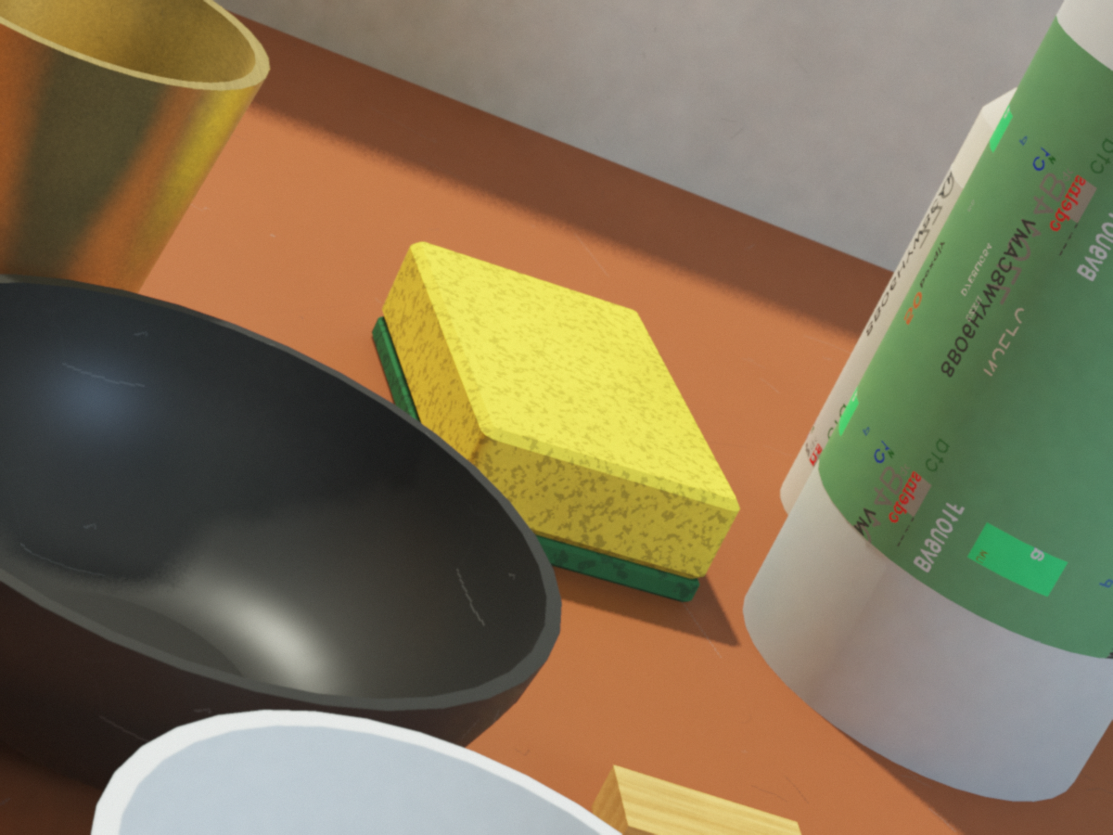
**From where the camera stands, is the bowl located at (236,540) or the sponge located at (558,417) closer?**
The bowl

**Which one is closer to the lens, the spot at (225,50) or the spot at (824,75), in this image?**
The spot at (225,50)

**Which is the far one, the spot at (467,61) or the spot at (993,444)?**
The spot at (467,61)

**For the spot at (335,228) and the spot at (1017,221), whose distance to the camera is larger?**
The spot at (335,228)

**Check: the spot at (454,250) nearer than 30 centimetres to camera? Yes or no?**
No

